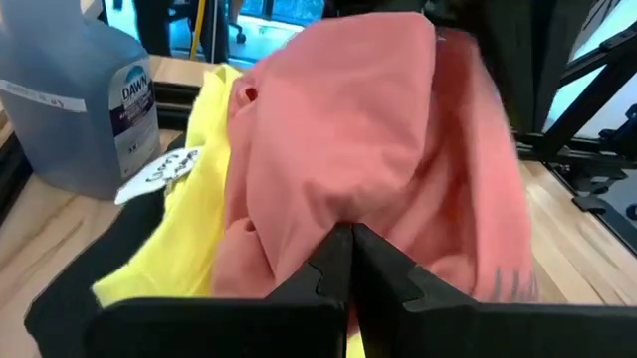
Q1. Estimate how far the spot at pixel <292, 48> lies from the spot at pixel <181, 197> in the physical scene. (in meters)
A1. It comes to 0.075 metres.

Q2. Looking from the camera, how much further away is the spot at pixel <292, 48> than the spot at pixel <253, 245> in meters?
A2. 0.024 metres, approximately.

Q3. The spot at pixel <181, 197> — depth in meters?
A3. 0.129 metres, roughly.

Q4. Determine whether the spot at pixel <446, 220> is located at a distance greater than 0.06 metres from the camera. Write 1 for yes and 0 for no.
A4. 1

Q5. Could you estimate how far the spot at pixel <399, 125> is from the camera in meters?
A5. Roughly 0.112 metres.

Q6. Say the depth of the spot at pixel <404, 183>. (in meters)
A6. 0.110 metres or so.

